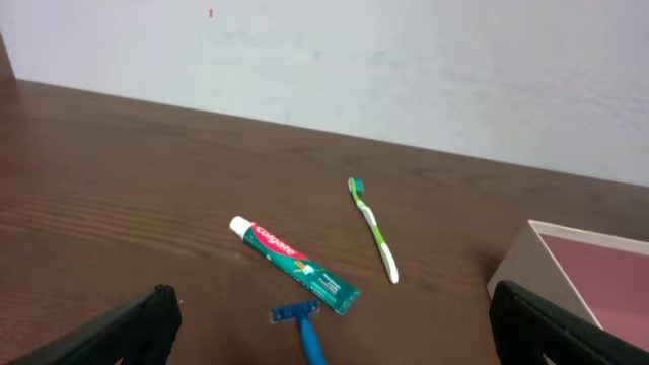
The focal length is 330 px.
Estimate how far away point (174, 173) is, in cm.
42.5
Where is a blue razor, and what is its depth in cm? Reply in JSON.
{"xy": [298, 310], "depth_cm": 28.1}
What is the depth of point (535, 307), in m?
0.078
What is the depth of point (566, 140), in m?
0.604
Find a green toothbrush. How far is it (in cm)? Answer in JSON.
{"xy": [357, 189], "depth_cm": 44.7}
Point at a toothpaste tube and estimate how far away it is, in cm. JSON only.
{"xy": [337, 293], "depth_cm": 29.2}
